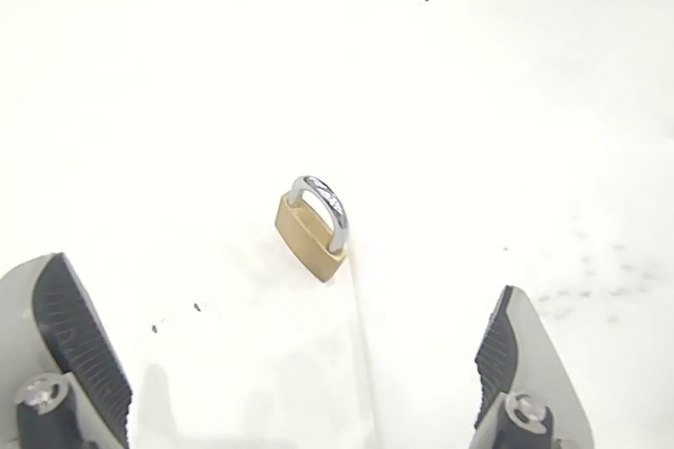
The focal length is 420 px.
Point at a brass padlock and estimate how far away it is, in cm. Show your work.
Position in the image: (318, 245)
Edges: (284, 194), (345, 255)
Apparent size = sqrt((345 - 284)^2 + (255 - 194)^2) = 86 px
True size ≈ 4.3 cm
Distance from the camera = focal length * true size / apparent size = 420 * 4.3 / 86 = 21.0 cm
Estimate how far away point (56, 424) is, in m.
0.076
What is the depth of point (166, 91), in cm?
25.8
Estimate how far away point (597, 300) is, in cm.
25.1
